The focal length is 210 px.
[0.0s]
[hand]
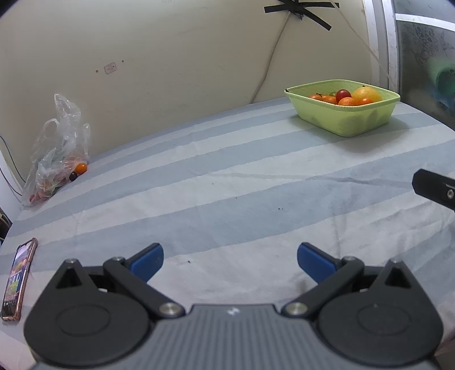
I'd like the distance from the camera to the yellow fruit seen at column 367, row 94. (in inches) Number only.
10.4

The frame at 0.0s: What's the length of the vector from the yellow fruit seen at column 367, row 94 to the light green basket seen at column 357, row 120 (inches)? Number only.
2.7

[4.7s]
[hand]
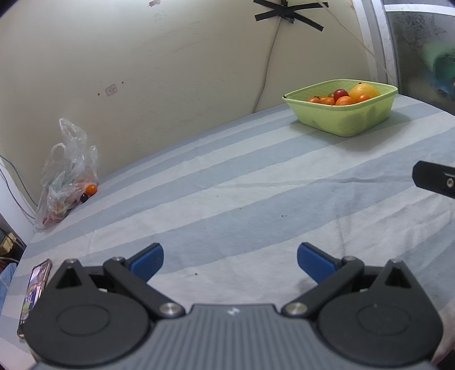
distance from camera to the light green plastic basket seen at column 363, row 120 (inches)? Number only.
9.8

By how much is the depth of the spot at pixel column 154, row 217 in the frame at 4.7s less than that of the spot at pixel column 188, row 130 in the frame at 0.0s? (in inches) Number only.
7.1

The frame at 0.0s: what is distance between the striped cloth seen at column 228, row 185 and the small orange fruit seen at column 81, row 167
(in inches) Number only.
16.8

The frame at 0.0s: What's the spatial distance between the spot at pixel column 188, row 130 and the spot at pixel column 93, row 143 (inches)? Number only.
11.9

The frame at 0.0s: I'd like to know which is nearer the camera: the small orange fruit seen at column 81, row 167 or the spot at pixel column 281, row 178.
spot at pixel column 281, row 178

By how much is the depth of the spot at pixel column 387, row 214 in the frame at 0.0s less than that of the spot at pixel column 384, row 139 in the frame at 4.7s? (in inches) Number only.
2.9

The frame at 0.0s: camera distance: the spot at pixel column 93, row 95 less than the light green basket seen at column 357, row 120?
no

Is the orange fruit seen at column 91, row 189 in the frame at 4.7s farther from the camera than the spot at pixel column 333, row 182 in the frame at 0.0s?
yes

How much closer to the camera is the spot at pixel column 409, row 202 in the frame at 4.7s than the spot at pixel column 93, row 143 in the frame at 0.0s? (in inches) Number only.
14.4

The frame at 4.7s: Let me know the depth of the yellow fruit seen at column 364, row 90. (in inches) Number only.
10.3

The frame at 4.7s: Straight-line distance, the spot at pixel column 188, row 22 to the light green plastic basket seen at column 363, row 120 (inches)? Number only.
17.3

